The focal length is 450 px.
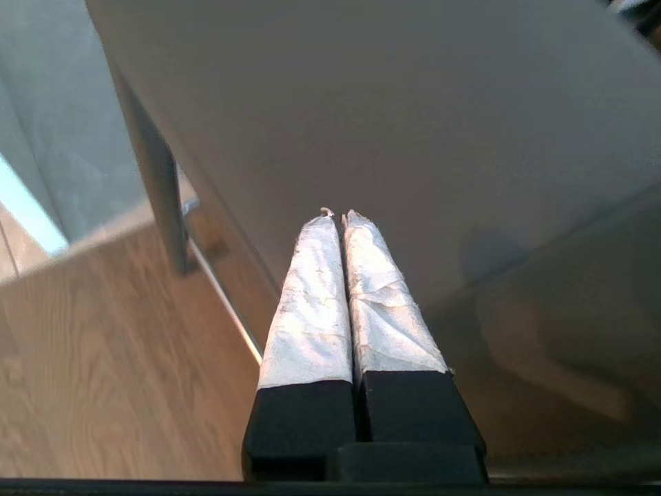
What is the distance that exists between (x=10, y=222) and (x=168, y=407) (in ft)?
1.55

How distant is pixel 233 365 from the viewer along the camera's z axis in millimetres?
775

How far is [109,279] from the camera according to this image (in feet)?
2.61

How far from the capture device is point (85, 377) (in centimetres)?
71.9

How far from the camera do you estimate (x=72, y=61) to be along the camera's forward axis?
3.275 feet

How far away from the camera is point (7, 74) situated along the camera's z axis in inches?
37.27

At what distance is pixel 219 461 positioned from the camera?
2.326 feet

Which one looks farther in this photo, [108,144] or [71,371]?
[108,144]

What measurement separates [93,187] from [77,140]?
0.12m

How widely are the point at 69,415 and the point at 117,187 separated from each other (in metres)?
0.44

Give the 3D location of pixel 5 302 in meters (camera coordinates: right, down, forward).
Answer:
(-0.573, 0.096, 0.742)

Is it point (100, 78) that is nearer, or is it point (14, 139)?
point (14, 139)

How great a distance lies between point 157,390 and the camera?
0.73m

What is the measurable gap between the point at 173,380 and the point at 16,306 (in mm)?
311

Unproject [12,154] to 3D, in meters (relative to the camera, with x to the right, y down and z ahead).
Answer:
(-0.499, -0.146, 0.663)

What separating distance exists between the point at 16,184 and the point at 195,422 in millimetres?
468

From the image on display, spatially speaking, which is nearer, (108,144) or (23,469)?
(23,469)

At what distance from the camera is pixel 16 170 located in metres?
0.64

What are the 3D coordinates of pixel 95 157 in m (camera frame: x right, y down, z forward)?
(-0.491, -0.190, 0.900)

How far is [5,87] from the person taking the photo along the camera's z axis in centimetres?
93.4

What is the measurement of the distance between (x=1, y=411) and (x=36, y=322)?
0.15m
